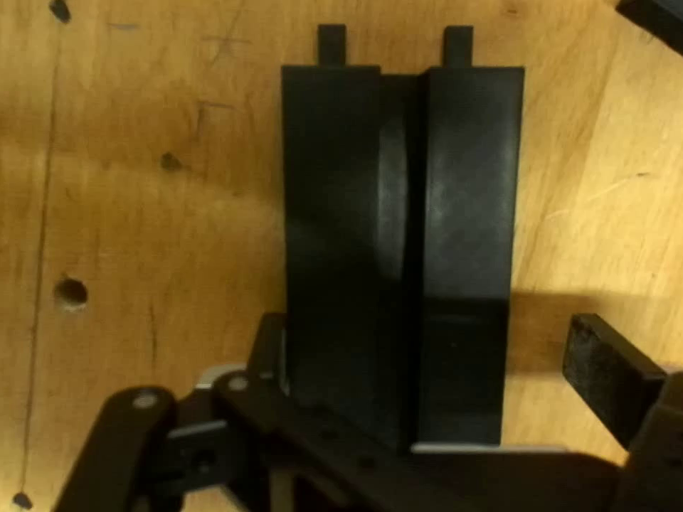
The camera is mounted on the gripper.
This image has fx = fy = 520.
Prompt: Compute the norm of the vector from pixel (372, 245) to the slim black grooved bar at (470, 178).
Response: about 32 mm

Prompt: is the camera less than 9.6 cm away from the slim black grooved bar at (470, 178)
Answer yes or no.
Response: no

